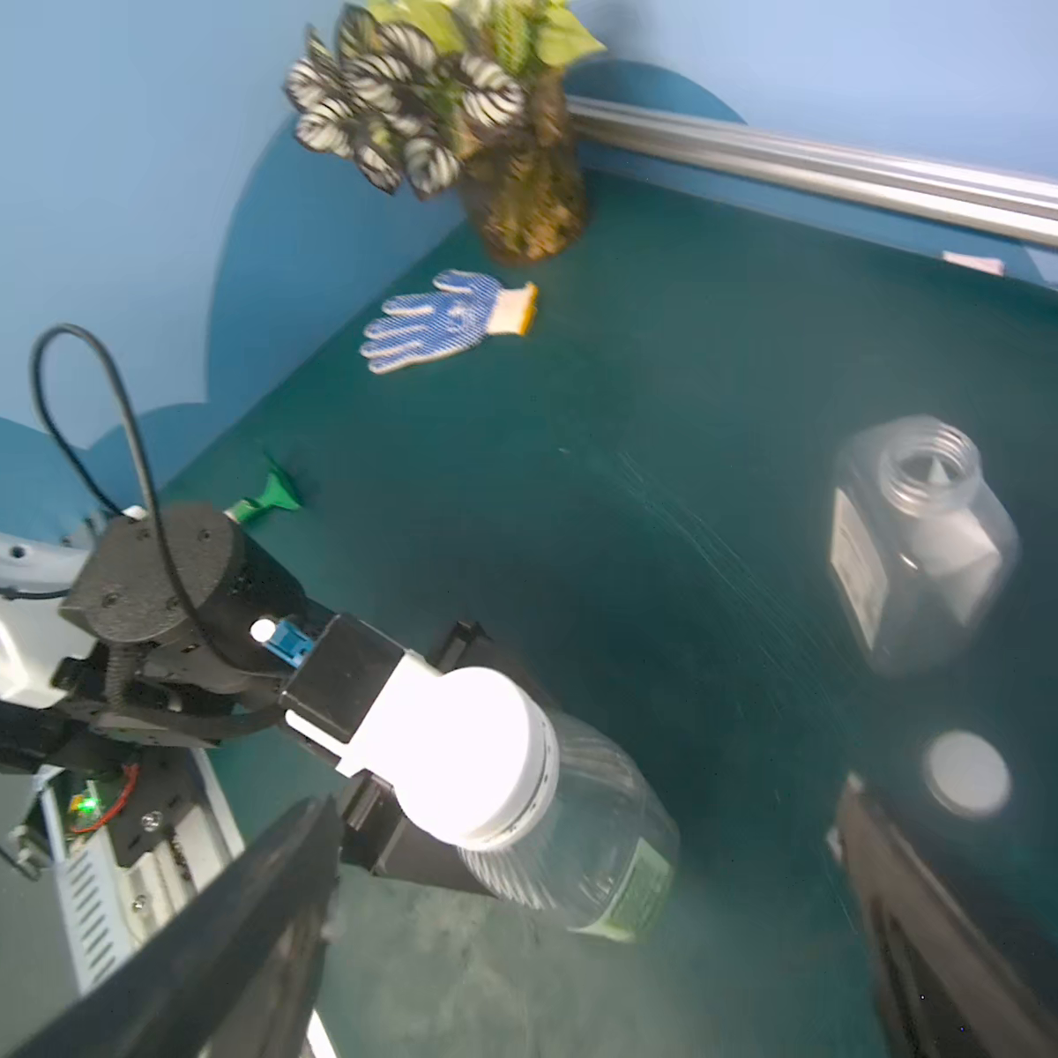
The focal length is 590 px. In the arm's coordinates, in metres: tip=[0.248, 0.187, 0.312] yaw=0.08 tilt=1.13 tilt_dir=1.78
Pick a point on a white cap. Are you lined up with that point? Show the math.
White cap: at (474, 761)
Spot straight below the gripper: (733, 937)
Gap right in the picture ≈ -0.042 m
Gap up in the picture ≈ 0.022 m
Picture right, in the arm's axes = (cos(yaw), sin(yaw)) = (cos(0.08), sin(0.08)) = (0.997, 0.080)
Picture up, in the arm's axes = (-sin(yaw), cos(yaw)) = (-0.080, 0.997)
Move = gap right · picture right + gap up · picture up = -0.042 · (0.997, 0.080) + 0.022 · (-0.080, 0.997) = (-0.044, 0.019) m
New position = tip + move = (0.248, 0.187) + (-0.044, 0.019) = (0.204, 0.206) m
Length of the move = √((-0.044)² + 0.019²) = 0.048 m
Lined up (within 0.02 m)? 0.048 ≥ 0.02, so no
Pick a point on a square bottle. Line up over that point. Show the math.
Square bottle: at (920, 540)
Spot straight below the gripper: (733, 937)
Gap right in the picture ≈ 0.111 m
Gap up in the picture ≈ 0.132 m
Picture right, in the arm's axes = (cos(yaw), sin(yaw)) = (cos(0.08), sin(0.08)) = (0.997, 0.080)
Picture up, in the arm's axes = (-sin(yaw), cos(yaw)) = (-0.080, 0.997)
Move = gap right · picture right + gap up · picture up = 0.111 · (0.997, 0.080) + 0.132 · (-0.080, 0.997) = (0.100, 0.140) m
New position = tip + move = (0.248, 0.187) + (0.100, 0.140) = (0.348, 0.327) m
Length of the move = √(0.100² + 0.140²) = 0.172 m
Lined up already (within 0.02 m)? 0.172 ≥ 0.02, so no
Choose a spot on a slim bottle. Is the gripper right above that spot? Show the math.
Slim bottle: at (604, 860)
Spot straight below the gripper: (733, 937)
Gap right in the picture ≈ -0.025 m
Gap up in the picture ≈ 0.010 m
Picture right, in the arm's axes = (cos(yaw), sin(yaw)) = (cos(0.08), sin(0.08)) = (0.997, 0.080)
Picture up, in the arm's axes = (-sin(yaw), cos(yaw)) = (-0.080, 0.997)
Move = gap right · picture right + gap up · picture up = -0.025 · (0.997, 0.080) + 0.010 · (-0.080, 0.997) = (-0.026, 0.008) m
New position = tip + move = (0.248, 0.187) + (-0.026, 0.008) = (0.222, 0.195) m
Length of the move = √((-0.026)² + 0.008²) = 0.027 m
Lined up (within 0.02 m)? 0.027 ≥ 0.02, so no
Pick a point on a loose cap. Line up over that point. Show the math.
Loose cap: at (968, 774)
Spot straight below the gripper: (733, 937)
Gap right in the picture ≈ 0.138 m
Gap up in the picture ≈ 0.068 m
Picture right, in the arm's axes = (cos(yaw), sin(yaw)) = (cos(0.08), sin(0.08)) = (0.997, 0.080)
Picture up, in the arm's axes = (-sin(yaw), cos(yaw)) = (-0.080, 0.997)
Move = gap right · picture right + gap up · picture up = 0.138 · (0.997, 0.080) + 0.068 · (-0.080, 0.997) = (0.132, 0.079) m
New position = tip + move = (0.248, 0.187) + (0.132, 0.079) = (0.380, 0.266) m
Length of the move = √(0.132² + 0.079²) = 0.154 m
Lined up already (within 0.02 m)? 0.154 ≥ 0.02, so no
